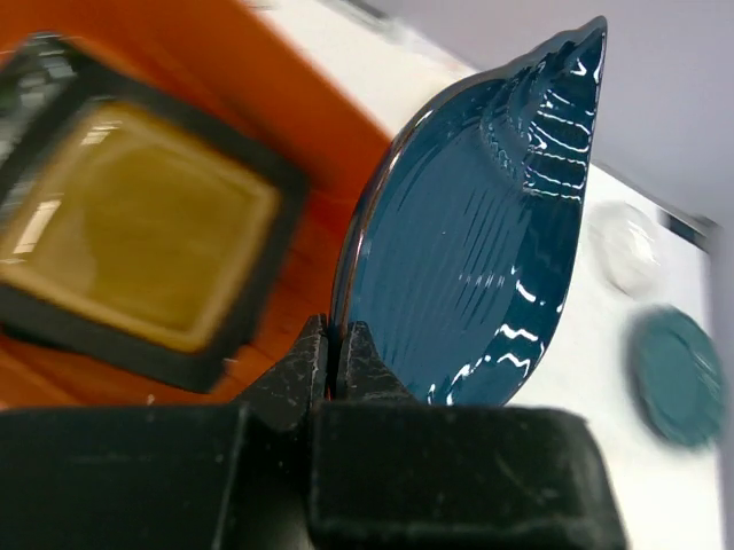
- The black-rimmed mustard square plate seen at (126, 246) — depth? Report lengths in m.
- Roughly 0.328 m
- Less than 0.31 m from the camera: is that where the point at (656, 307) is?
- No
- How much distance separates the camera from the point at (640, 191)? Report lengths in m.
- Roughly 0.785 m
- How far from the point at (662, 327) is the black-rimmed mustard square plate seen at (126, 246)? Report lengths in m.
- Roughly 0.719 m
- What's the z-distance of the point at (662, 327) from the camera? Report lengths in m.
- Roughly 0.669 m
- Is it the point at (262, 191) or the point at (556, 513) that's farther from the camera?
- The point at (262, 191)
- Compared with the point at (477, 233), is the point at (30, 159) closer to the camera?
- No
